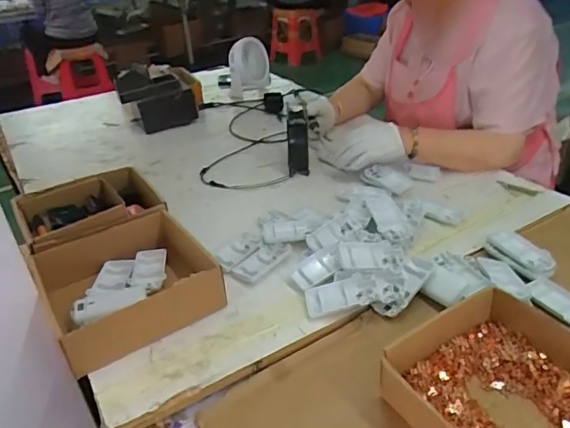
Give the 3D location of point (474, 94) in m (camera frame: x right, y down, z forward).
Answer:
(0.374, -0.236, 0.961)

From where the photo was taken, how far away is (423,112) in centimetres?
104.1

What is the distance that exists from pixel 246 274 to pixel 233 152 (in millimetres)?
415

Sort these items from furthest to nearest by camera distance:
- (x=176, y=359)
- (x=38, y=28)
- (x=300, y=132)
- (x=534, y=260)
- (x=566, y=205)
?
1. (x=38, y=28)
2. (x=300, y=132)
3. (x=566, y=205)
4. (x=534, y=260)
5. (x=176, y=359)

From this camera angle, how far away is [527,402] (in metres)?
0.51

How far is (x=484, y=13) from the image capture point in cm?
100.8

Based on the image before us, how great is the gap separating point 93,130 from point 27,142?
0.15m

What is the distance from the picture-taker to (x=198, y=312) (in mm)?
631

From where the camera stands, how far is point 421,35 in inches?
42.33

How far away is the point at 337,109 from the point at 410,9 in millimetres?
270

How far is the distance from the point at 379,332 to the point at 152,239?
353 millimetres

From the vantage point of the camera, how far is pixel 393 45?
47.15 inches

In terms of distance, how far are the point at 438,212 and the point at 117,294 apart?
20.19 inches

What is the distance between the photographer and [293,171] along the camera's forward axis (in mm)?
947

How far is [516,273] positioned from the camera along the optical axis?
2.156 feet

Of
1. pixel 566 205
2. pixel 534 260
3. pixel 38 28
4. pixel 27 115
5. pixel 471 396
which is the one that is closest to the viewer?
pixel 471 396

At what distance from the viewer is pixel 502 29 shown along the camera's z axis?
965 millimetres

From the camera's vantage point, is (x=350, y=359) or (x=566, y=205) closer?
(x=350, y=359)

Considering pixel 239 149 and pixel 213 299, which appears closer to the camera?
pixel 213 299

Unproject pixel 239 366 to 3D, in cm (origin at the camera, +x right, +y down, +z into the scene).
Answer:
(-5.3, 17.8, 56.9)

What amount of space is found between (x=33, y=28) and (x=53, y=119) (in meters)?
1.31

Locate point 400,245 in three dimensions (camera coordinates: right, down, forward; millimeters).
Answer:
(166, 45, 702)

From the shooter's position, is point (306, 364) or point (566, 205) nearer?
point (306, 364)
